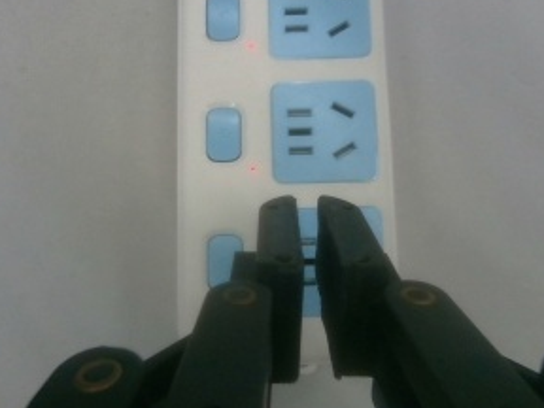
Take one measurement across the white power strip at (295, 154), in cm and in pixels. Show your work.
Real size ≈ 6.9 cm
Endpoints: (178, 154), (390, 154)
Size in pixels = 390 - 178 = 212 px
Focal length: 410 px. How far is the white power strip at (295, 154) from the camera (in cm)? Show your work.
Distance from the camera = focal length × real size / size in pixels = 410 × 6.9 / 212 = 13.3 cm
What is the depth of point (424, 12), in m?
0.169
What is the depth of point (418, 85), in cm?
16.6
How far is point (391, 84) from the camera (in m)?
0.166
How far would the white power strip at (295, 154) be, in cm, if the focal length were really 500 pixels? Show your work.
Distance from the camera = focal length × real size / size in pixels = 500 × 6.9 / 212 = 16.3 cm
